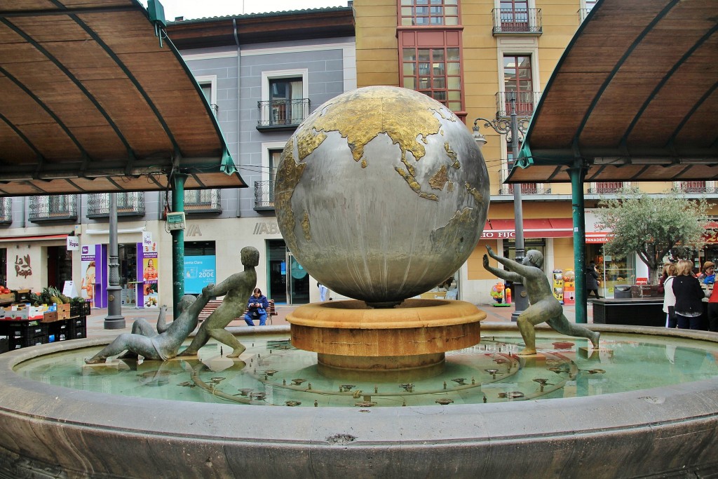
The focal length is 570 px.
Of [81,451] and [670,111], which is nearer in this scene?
[81,451]

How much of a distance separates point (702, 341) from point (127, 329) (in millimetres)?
15301

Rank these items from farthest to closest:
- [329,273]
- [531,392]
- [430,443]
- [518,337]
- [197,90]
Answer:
[197,90]
[518,337]
[329,273]
[531,392]
[430,443]

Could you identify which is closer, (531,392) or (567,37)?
(531,392)

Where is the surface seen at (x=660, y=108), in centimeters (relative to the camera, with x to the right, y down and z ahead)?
(531, -231, 1009)

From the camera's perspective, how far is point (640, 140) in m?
11.0

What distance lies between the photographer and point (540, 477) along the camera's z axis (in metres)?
3.15

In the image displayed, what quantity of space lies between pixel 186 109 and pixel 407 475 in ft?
28.6

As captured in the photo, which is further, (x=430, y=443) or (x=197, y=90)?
(x=197, y=90)

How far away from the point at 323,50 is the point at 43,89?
692 inches

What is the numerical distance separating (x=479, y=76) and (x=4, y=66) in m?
21.4

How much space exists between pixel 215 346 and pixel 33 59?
521 centimetres

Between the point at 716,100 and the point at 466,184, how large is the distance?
7.02 m

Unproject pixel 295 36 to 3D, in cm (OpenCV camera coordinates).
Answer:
(-284, -911, 2570)

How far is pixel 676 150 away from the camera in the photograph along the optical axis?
1105 centimetres

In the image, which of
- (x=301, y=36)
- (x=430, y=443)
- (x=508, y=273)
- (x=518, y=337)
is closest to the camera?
(x=430, y=443)

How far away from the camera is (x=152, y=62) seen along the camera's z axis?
9180mm

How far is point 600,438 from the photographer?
3150 millimetres

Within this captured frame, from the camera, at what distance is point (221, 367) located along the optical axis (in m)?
6.02

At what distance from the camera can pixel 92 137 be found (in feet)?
35.9

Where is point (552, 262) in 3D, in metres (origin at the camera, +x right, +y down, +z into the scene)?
(8.87, 1.06, 26.33)

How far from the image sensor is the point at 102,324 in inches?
768

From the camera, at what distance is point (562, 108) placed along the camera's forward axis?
33.0ft
